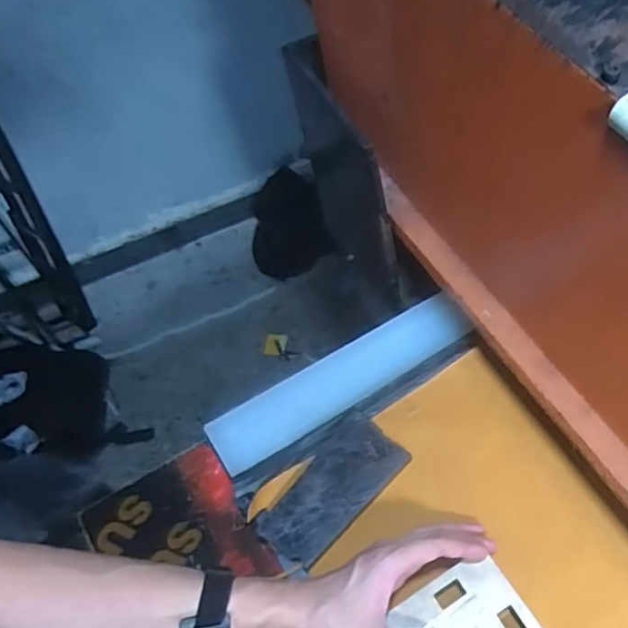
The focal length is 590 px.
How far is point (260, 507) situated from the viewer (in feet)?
1.88

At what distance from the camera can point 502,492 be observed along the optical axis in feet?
1.79

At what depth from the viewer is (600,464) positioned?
0.46 m

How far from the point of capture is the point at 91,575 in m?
0.44

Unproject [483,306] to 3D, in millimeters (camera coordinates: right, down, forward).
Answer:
(166, -5, 563)

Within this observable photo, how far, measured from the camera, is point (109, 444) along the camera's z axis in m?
1.76

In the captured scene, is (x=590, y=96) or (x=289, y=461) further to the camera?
(x=289, y=461)

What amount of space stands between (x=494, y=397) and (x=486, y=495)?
10.9 centimetres

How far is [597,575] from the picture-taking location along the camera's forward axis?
48.1 cm

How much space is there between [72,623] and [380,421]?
312mm

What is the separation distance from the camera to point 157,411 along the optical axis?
1791 millimetres

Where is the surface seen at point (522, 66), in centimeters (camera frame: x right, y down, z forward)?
(13.2, -15.0, 37.6)

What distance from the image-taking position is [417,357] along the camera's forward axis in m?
0.66

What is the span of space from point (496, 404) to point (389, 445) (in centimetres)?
12.4

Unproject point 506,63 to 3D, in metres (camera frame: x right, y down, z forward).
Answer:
(0.127, -0.158, 0.392)

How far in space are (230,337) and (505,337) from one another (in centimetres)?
138.8

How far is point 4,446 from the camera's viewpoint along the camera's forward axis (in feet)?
5.14

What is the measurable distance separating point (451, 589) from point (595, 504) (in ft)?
0.55

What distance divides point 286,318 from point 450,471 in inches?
53.54
